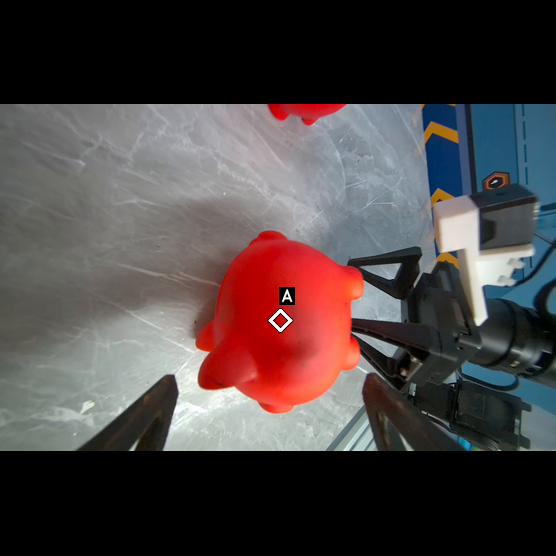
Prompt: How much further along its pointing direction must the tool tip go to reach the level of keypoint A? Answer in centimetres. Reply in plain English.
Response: For the fingertips to be even with keypoint A, the arm must advance 1.7 cm.

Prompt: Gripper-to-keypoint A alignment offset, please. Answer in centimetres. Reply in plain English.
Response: To center keypoint A on the tool axis, the gripper moves 0.4 cm to the right and 2.4 cm up.

